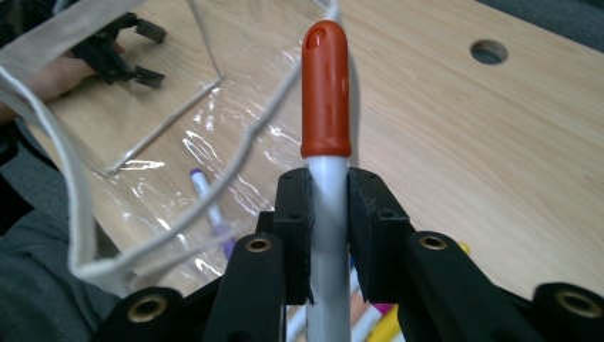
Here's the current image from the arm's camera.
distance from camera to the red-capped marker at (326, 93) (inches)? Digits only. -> 4.2
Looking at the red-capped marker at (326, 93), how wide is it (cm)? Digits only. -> 1.7
